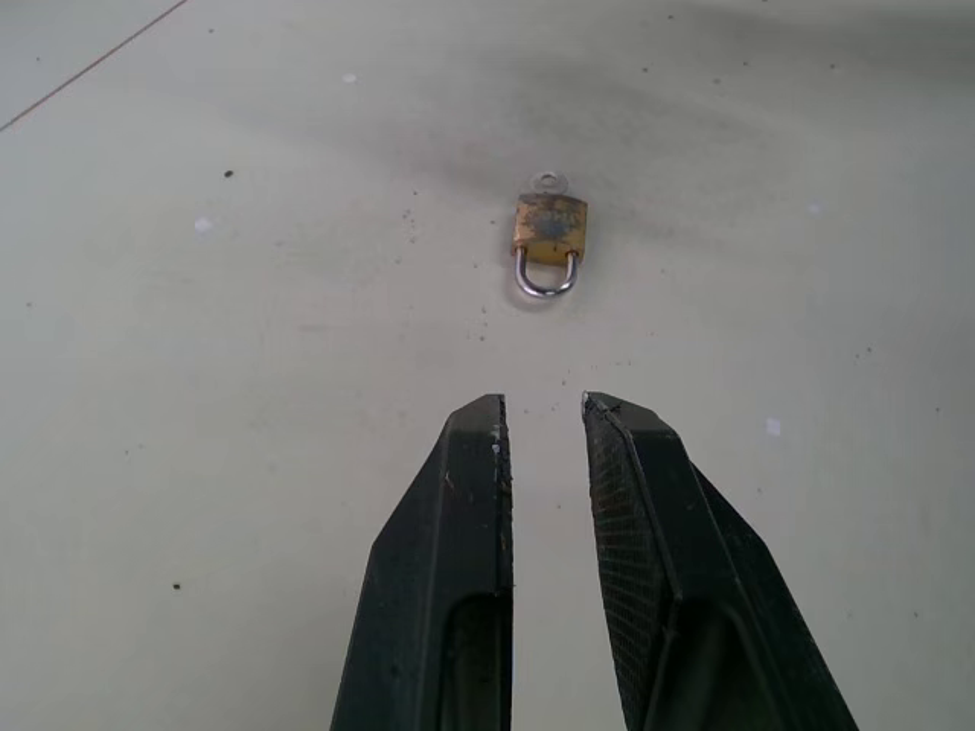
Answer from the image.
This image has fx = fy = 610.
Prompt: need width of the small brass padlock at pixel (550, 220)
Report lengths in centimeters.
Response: Around 2.2 centimeters

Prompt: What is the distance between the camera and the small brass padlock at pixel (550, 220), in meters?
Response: Around 0.190 meters

